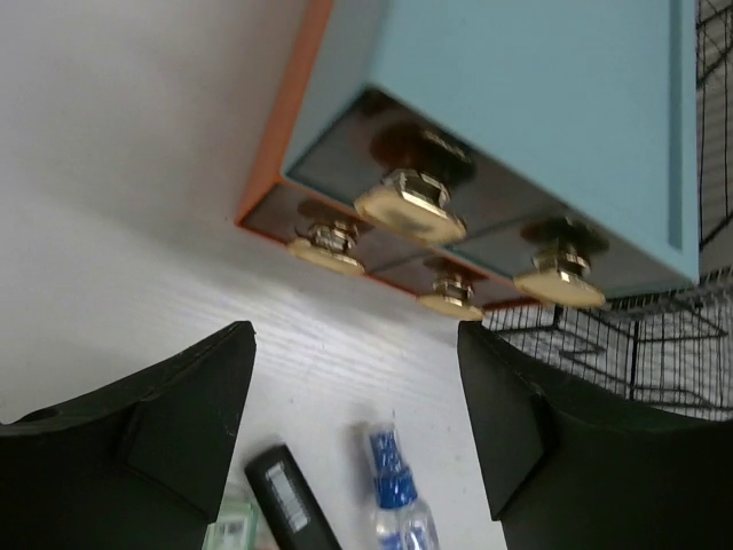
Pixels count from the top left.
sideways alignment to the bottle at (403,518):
2.4 centimetres to the right.
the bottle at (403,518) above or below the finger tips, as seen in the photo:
Below.
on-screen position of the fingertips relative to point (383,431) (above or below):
Above.
